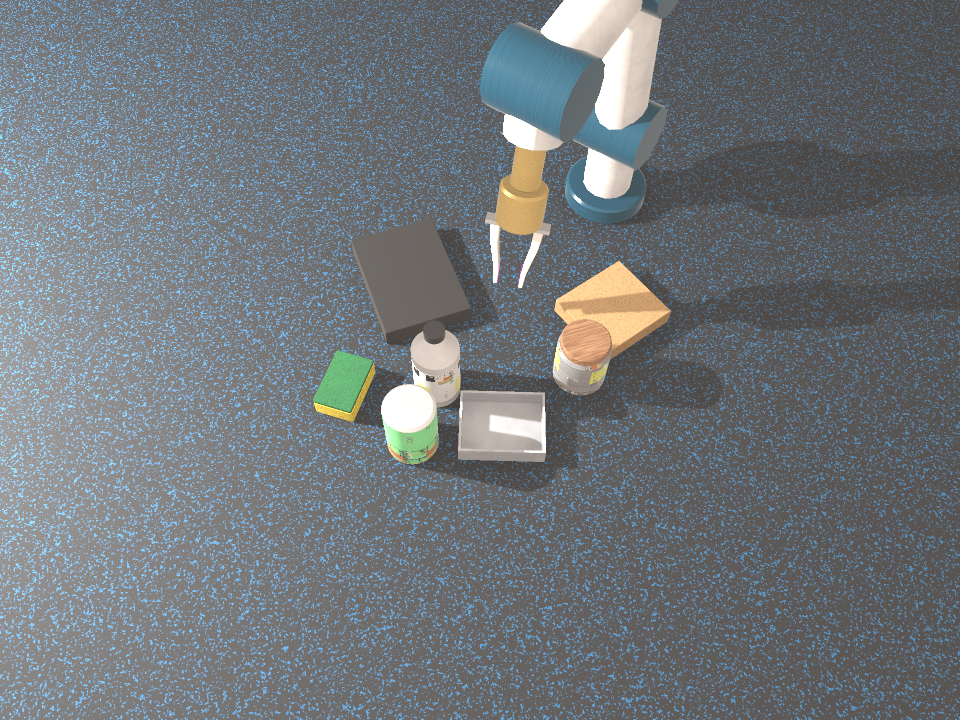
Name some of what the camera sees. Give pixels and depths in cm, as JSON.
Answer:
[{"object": "sponge", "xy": [344, 386], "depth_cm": 120.2}, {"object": "tray", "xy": [502, 426], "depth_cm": 120.7}]

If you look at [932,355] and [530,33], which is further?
[932,355]

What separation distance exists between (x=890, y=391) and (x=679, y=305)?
1.117ft

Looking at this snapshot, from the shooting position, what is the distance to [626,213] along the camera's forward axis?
139.7 centimetres

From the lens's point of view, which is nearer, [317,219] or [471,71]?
[317,219]

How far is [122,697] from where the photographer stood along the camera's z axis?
101.1 cm

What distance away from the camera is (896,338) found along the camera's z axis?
1.300 meters

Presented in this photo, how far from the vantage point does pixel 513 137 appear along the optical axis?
1028 millimetres

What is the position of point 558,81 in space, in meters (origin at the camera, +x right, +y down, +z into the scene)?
(0.090, -0.320, 0.946)

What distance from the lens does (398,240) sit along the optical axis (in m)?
1.348

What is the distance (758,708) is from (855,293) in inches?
27.08

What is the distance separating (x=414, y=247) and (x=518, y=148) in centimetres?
33.5

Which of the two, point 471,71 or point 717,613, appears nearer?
point 717,613

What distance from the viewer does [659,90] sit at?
1590mm

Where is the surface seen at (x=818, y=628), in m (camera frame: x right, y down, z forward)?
(0.439, 0.348, 1.066)

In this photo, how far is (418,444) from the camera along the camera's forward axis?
112.1 cm

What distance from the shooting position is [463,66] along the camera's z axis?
161.7 centimetres

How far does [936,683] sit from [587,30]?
91.5 centimetres
